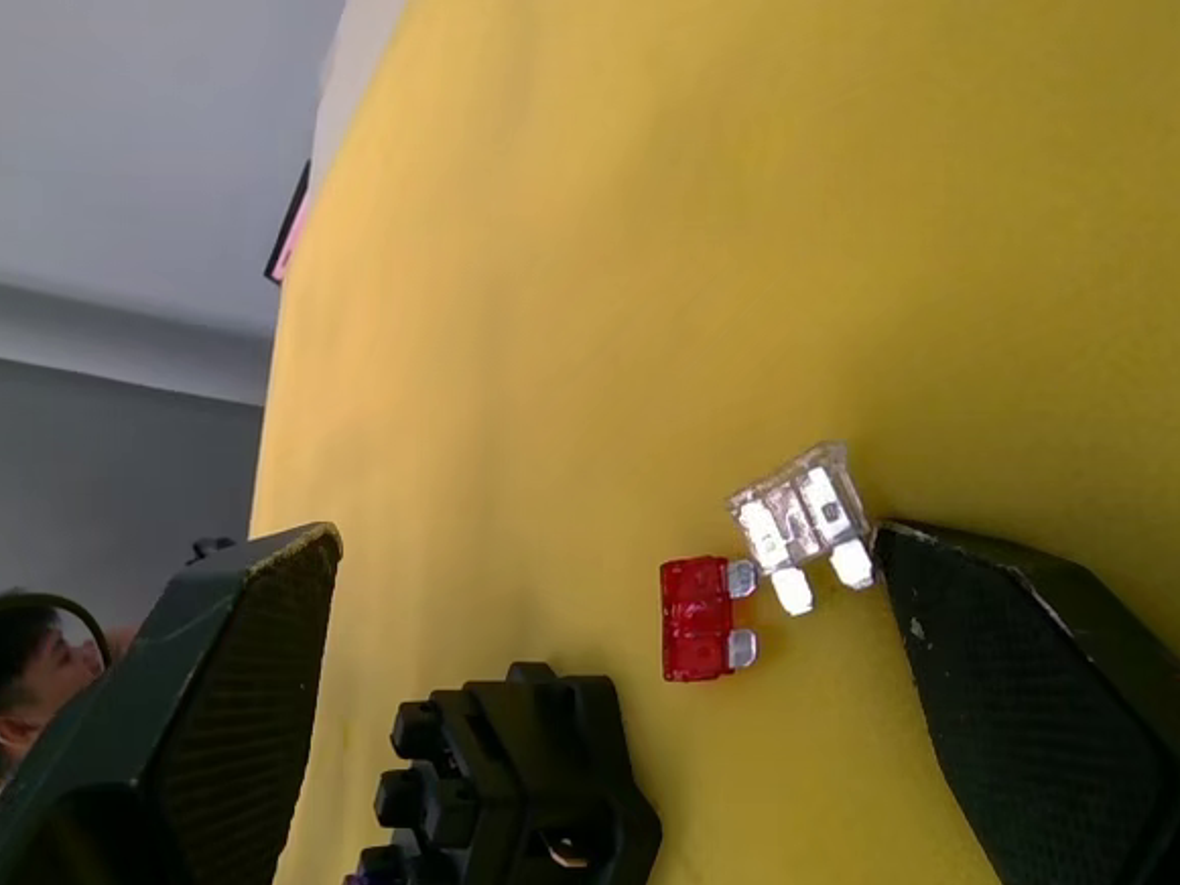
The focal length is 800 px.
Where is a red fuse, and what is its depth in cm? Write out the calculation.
Position in the image: (707, 648)
Edge pixels: (707, 556), (710, 678)
Apparent size = √((710 − 707)² + (678 − 556)²) = 122 px
Physical size ≈ 1.8 cm
Distance = focal length × physical size / apparent size = 800 × 1.8 / 122 = 11.8 cm
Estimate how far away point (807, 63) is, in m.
0.12
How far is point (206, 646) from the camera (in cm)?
6.5
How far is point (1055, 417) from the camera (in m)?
0.08
